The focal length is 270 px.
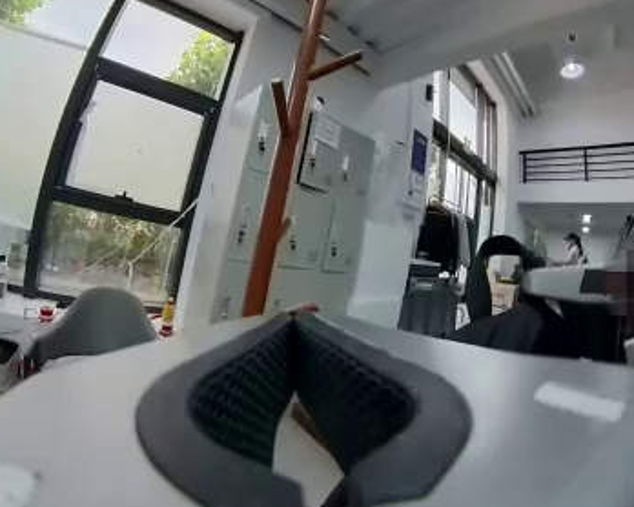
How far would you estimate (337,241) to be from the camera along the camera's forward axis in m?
1.697

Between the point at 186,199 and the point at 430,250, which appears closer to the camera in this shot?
the point at 186,199

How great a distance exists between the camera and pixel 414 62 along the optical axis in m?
1.943

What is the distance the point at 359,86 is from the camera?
2253 millimetres

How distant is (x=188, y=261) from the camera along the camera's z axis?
175.5 centimetres

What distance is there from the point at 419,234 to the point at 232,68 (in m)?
2.666

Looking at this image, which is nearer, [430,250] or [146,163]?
[146,163]

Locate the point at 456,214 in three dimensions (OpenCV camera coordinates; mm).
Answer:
(1691, -415, 3157)

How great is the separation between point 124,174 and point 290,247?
116.7 cm

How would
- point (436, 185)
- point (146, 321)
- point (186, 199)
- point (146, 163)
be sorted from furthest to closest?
point (436, 185) → point (186, 199) → point (146, 163) → point (146, 321)

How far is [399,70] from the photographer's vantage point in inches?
81.30

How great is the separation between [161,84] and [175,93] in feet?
0.388

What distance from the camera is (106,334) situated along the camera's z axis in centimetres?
94.3

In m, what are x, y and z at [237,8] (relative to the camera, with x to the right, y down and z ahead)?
(-0.549, -1.685, 1.373)

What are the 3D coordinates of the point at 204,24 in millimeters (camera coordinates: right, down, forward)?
(-843, -1672, 1484)

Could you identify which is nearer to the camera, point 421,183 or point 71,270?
point 71,270

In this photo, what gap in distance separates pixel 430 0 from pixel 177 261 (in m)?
2.683

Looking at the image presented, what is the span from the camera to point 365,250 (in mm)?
1876

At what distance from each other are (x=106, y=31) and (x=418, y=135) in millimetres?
3171

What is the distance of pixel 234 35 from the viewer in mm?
1640

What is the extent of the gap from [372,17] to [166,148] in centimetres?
195.9

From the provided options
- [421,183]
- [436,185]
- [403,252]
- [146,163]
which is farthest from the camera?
[436,185]

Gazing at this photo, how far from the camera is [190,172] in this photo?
1720 mm
